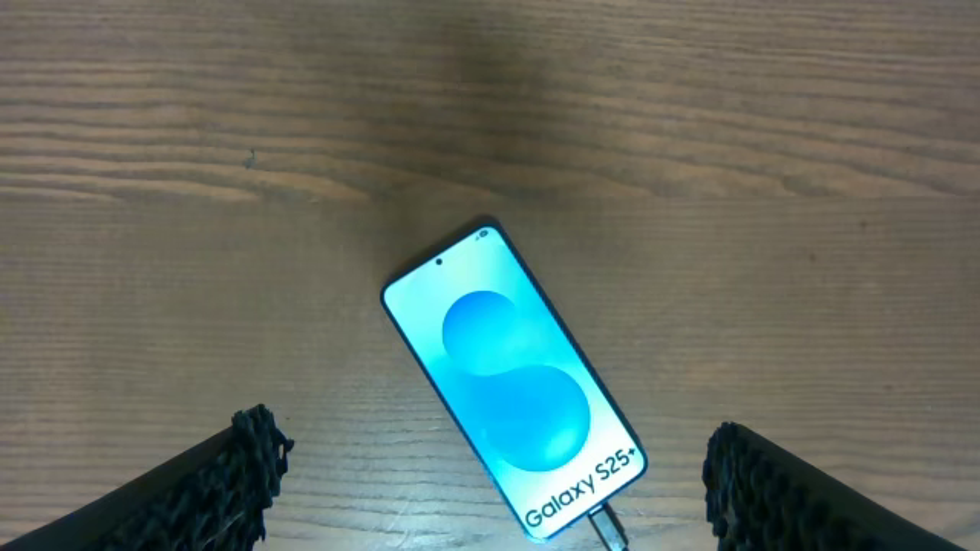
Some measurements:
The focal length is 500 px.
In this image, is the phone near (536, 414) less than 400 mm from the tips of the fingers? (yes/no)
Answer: Yes.
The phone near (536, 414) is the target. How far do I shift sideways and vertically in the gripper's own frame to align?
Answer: Right: 23 mm, then down: 106 mm.
